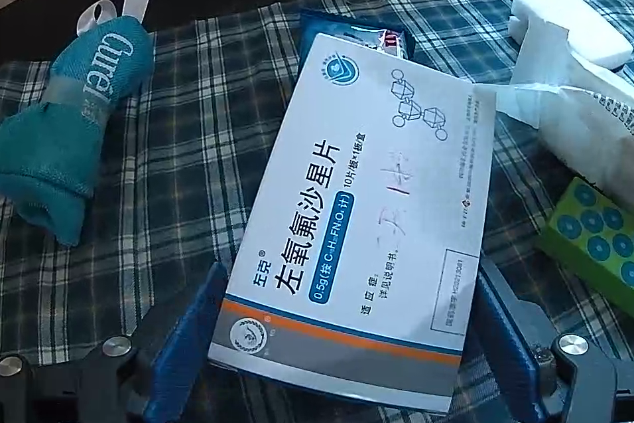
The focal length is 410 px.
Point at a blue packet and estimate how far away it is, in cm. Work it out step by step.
Location: (390, 40)
Opposite edges: (299, 37), (406, 30)
Apparent size = √((406 − 299)² + (37 − 30)²) = 107 px
Real size ≈ 5.0 cm
Distance = focal length × real size ÷ apparent size = 410 × 5.0 ÷ 107 = 19.2 cm
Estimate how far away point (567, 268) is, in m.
0.132
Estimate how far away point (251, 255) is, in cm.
9.8
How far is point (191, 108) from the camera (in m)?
0.180
